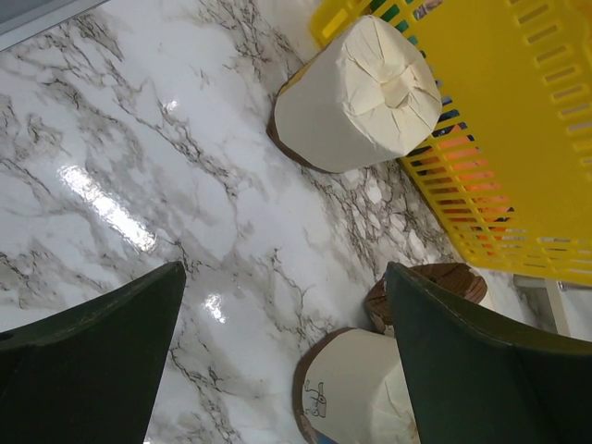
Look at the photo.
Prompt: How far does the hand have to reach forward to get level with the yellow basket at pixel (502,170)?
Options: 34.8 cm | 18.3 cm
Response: 18.3 cm

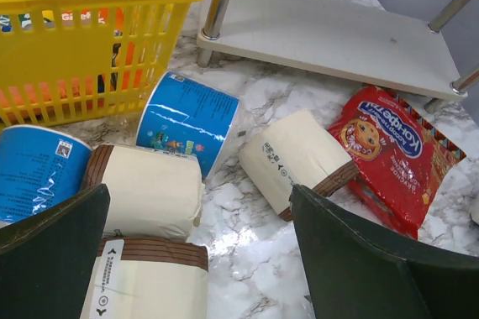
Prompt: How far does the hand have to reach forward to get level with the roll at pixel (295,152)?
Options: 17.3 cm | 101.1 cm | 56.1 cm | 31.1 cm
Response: 17.3 cm

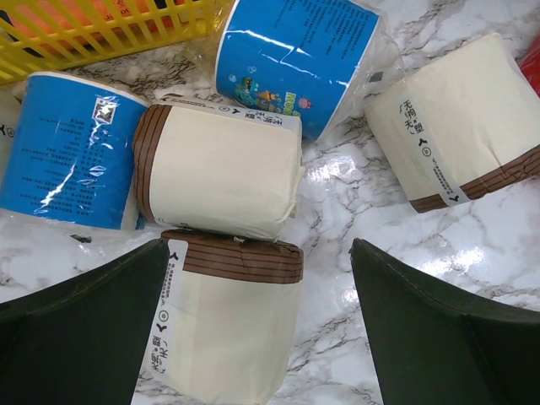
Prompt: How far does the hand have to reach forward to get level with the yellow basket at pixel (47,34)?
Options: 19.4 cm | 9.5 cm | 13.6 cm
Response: 19.4 cm

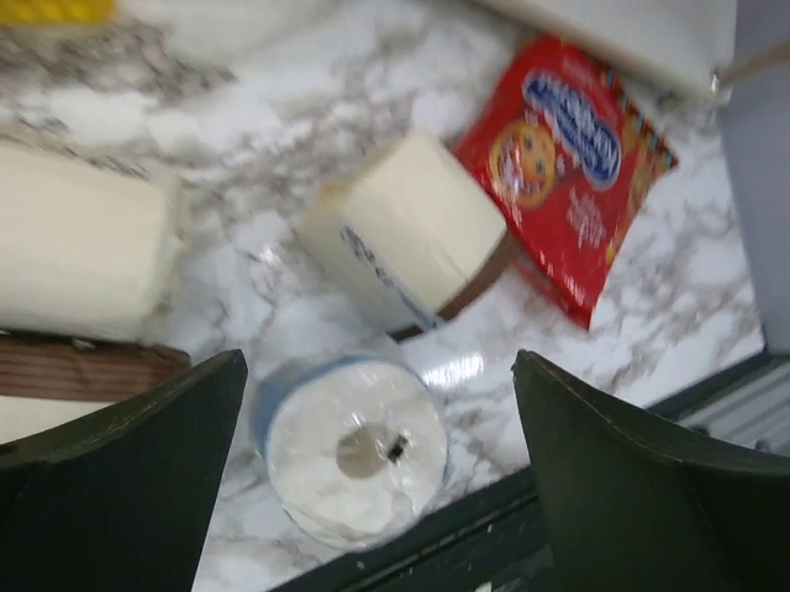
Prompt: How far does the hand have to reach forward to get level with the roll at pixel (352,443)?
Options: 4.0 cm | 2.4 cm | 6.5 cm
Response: 4.0 cm

